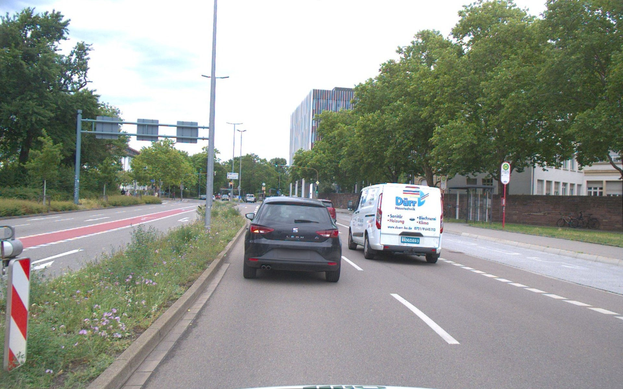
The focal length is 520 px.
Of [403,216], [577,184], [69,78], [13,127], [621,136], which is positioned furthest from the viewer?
[577,184]

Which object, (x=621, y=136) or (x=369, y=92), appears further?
(x=369, y=92)

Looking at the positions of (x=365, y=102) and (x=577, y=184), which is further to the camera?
(x=577, y=184)

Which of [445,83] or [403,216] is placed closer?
[403,216]

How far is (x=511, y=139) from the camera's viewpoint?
132 feet

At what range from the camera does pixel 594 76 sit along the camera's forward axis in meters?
38.9

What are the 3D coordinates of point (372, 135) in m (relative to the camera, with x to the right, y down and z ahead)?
(5.32, -5.08, 49.81)

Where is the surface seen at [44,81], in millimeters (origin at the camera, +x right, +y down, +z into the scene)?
(-27625, -10622, 53214)

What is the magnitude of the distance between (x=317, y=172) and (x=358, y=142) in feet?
97.5

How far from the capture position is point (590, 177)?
221 ft

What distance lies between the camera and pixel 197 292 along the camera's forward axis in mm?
7408

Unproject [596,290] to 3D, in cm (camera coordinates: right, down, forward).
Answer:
(551, 187, 1032)

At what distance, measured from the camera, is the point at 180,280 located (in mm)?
8032

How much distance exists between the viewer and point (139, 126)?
146 ft

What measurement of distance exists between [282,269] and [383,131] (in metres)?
42.3

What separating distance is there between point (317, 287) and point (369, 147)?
4631cm

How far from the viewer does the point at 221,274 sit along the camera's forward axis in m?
9.60

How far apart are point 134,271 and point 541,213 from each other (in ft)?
129

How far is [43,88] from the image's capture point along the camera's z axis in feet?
165

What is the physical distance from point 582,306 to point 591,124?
2606 centimetres

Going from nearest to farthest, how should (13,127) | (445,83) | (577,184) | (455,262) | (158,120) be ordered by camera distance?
(455,262), (445,83), (158,120), (13,127), (577,184)

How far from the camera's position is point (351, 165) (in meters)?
56.7

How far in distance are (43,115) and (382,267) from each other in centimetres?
4639
